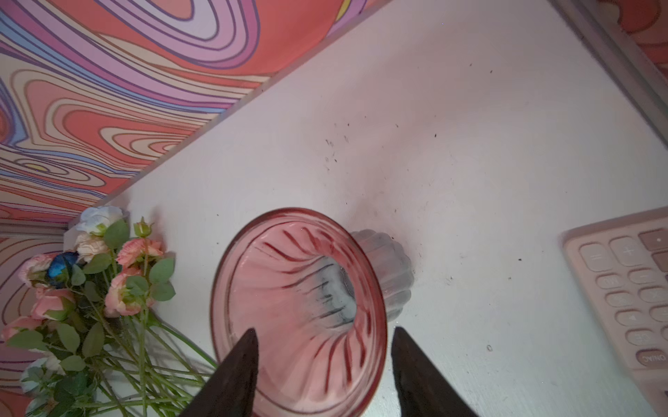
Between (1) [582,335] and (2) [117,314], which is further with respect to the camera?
(2) [117,314]

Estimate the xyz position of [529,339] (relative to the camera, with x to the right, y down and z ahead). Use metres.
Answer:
(0.212, 0.124, 0.236)

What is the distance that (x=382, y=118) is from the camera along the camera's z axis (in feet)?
1.10

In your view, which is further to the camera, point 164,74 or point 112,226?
point 112,226

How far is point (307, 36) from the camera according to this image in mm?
406

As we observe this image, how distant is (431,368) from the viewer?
70 millimetres

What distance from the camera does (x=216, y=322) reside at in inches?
5.14

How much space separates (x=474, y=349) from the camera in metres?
0.25

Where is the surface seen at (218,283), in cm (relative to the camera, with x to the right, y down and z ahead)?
(-5.8, 4.0, 13.4)

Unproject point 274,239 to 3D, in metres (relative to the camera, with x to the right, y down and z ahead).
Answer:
(-0.027, 0.017, 0.138)

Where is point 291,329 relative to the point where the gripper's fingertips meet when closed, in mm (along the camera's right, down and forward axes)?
(-18, 23, 57)

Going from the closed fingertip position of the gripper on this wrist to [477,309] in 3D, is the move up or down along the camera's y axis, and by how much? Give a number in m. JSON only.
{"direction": "down", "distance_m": 0.054}

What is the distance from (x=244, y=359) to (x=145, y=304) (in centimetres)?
47.5

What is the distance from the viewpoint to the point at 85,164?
1.716 feet

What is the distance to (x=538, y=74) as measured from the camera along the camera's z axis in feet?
0.87

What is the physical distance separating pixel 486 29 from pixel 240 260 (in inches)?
15.25

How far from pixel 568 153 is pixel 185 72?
54.8cm

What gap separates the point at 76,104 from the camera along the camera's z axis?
404 millimetres

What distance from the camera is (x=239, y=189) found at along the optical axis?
42.4 centimetres

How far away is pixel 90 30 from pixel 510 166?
0.57 m

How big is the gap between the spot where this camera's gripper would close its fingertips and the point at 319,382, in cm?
4.2

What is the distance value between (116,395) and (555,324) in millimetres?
743

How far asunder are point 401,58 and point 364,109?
83 millimetres

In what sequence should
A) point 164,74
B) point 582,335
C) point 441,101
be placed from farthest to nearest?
1. point 164,74
2. point 441,101
3. point 582,335

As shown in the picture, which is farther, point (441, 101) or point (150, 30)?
point (150, 30)

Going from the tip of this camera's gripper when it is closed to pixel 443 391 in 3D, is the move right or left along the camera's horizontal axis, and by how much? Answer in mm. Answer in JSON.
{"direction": "right", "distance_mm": 34}

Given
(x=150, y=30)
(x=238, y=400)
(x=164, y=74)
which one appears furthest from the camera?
(x=164, y=74)
